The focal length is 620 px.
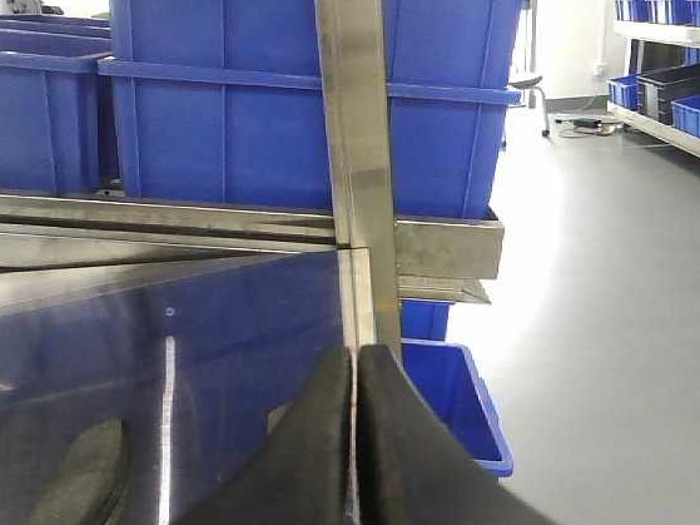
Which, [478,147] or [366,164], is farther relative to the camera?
[478,147]

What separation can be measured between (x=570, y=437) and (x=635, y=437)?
0.157m

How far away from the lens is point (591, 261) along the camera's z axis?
254.8cm

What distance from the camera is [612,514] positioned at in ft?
4.494

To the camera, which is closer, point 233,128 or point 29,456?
point 29,456

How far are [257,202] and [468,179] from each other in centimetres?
25.8

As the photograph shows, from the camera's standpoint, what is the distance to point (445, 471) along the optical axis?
0.077 m

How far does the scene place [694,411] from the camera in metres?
1.650

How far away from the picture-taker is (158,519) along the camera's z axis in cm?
34.0

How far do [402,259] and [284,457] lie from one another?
0.655 meters

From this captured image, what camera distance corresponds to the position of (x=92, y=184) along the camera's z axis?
0.760 meters

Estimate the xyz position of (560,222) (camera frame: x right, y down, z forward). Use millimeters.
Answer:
(1007, -193, 2959)

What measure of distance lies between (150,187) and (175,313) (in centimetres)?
24.8

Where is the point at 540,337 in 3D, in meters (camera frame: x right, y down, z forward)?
(0.625, 0.246, 2.046)

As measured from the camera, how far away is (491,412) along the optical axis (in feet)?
3.599

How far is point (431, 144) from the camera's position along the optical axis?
725 mm

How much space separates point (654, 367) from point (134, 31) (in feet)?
5.635

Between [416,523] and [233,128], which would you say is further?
[233,128]

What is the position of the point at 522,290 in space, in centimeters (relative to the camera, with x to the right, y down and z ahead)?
(66.1, 10.5, 237.0)

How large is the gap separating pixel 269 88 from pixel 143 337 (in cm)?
32.3

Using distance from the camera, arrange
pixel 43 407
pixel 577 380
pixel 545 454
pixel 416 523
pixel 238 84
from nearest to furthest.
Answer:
pixel 416 523 → pixel 43 407 → pixel 238 84 → pixel 545 454 → pixel 577 380

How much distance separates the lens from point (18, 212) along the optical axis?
0.702m

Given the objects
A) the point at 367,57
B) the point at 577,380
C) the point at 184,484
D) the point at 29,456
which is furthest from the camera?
the point at 577,380
